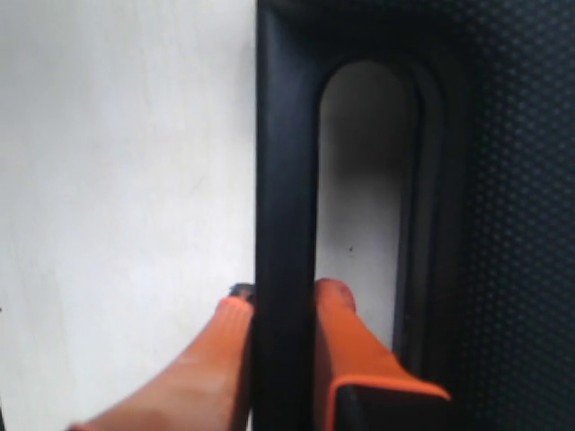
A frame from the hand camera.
### Tell me how far into the scene the surface at <499, 352> sits, measured from the camera. Report lengths in cm. Just the number.
10.5

### what is distance of the surface at <318, 367> to the camera
Report lengths in cm. Just the number.
7.8

### Give the depth of the surface at <37, 409> relative to the camera. Report lengths in cm. Just the number.
20.6

### What's the depth of the surface at <533, 209> in this frame? Report lengths in cm. Just the number.
10.0

### At what distance from the camera does the surface at <128, 224> appear? Report lengths in cm. Just the number.
17.9

### Find the depth of the surface at <86, 255>. Report lengths in cm. Just the number.
18.6

### Would the surface at <234, 176> be more than 27 cm from the camera in this shot? Reply YES or NO.
NO

### How long would a straight line from the surface at <499, 352> to the surface at <234, 176> be? Report lengths in cm. Just the number.
10.3

